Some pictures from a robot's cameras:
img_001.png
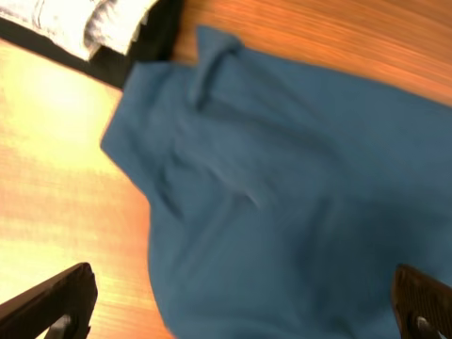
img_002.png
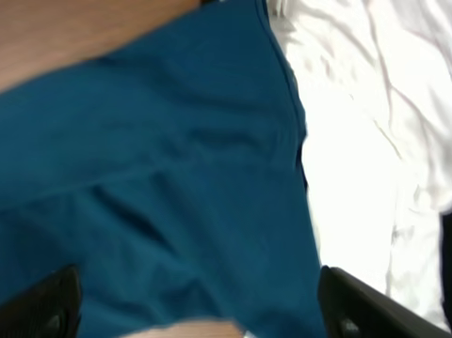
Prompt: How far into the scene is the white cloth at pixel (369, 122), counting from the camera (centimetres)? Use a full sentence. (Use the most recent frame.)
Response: The distance between the lens and the white cloth at pixel (369, 122) is 26.9 cm.

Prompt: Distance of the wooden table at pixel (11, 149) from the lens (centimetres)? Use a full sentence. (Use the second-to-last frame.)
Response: The wooden table at pixel (11, 149) lies at roughly 34.7 cm from the camera.

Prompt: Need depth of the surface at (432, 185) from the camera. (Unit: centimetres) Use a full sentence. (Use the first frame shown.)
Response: The surface at (432, 185) lies at roughly 38.6 cm from the camera.

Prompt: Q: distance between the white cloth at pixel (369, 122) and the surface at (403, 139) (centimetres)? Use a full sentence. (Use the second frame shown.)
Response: As the crow flies, the white cloth at pixel (369, 122) to the surface at (403, 139) is 3.2 cm.

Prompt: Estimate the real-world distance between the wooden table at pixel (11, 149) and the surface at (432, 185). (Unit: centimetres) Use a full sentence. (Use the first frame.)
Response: The actual distance between the wooden table at pixel (11, 149) and the surface at (432, 185) is close to 51.2 cm.

